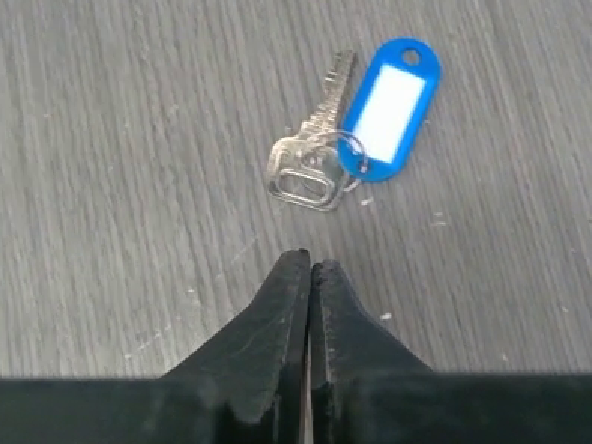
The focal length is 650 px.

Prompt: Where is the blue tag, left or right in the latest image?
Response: right

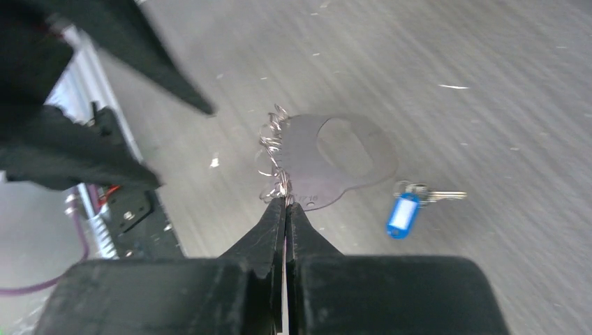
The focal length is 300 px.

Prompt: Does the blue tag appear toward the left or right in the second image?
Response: right

